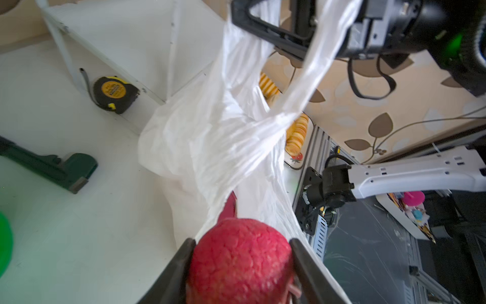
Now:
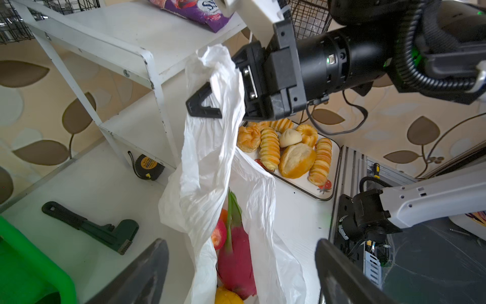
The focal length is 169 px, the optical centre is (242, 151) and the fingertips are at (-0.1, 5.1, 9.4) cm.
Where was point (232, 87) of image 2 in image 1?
out of view
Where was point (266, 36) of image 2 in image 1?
out of view
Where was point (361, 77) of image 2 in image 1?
[409, 44]
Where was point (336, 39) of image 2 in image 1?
out of view
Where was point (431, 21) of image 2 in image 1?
out of view
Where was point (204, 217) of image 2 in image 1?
[255, 146]
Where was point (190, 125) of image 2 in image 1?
[230, 34]
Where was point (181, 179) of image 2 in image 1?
[225, 98]
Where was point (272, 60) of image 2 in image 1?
out of view
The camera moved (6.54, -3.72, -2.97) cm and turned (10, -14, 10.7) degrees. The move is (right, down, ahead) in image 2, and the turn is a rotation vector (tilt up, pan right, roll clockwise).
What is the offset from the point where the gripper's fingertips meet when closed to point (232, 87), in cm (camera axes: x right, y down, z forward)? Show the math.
Match in image 1: out of view, so can't triangulate
Estimated depth ≈ 11.2 cm
Right of the camera ≈ -0.7 cm
Down from the camera ≈ -4.0 cm
From the fingertips = (right, down, depth) - fingertips = (-0.7, -4.0, 11.2) - (-0.1, 5.1, 9.4) = (-0.6, -9.1, 1.8) cm
Is that point where the fingertips would close? no
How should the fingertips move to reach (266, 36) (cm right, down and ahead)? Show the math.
Match in image 1: out of view, so can't triangulate
Estimated depth ≈ 16.7 cm
Right of the camera ≈ 2.3 cm
Down from the camera ≈ -10.7 cm
From the fingertips = (right, down, depth) - fingertips = (2.3, -10.7, 16.7) - (-0.1, 5.1, 9.4) = (2.4, -15.8, 7.3) cm
Is that point where the fingertips would close? no
